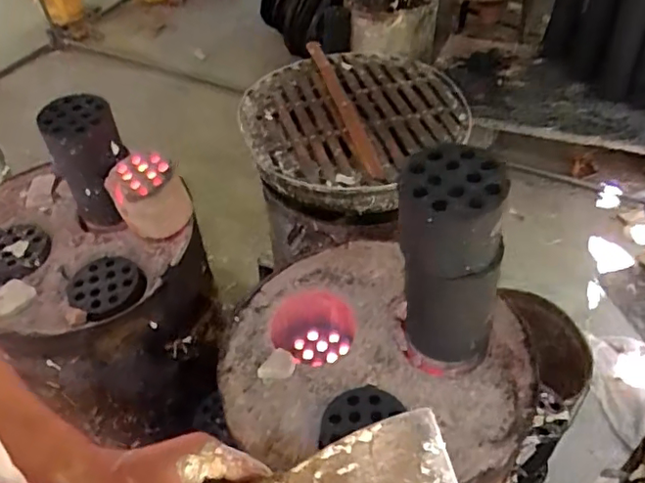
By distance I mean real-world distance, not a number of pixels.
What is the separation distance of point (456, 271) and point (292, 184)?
39.5cm

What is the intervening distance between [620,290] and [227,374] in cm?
50.0

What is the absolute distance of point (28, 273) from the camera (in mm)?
849

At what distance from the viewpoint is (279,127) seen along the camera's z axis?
96.0 cm

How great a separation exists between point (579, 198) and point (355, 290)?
1688 millimetres

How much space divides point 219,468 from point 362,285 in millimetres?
425

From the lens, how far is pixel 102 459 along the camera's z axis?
0.38 m

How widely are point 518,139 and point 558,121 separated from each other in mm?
152

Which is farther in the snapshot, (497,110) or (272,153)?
(497,110)

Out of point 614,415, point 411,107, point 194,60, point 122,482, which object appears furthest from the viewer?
point 194,60

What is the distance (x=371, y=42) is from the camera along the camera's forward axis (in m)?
2.42

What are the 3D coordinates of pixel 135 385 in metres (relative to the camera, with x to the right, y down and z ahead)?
(-0.279, 0.216, 0.874)

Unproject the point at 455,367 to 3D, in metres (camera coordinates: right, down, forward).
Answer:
(0.159, 0.150, 0.697)

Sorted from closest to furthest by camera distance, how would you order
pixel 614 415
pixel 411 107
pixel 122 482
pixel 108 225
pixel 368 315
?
pixel 122 482, pixel 368 315, pixel 108 225, pixel 411 107, pixel 614 415

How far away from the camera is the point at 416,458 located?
36.6 cm

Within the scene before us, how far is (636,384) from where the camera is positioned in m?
1.52

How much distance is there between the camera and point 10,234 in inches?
35.13

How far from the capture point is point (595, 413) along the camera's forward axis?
5.033 ft

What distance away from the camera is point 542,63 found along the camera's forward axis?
254.5 centimetres

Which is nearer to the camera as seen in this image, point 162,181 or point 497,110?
point 162,181

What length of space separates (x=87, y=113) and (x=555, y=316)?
1.03 metres

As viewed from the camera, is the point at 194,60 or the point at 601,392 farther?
the point at 194,60

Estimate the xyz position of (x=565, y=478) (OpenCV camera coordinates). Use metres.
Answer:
(0.605, 0.591, 1.451)
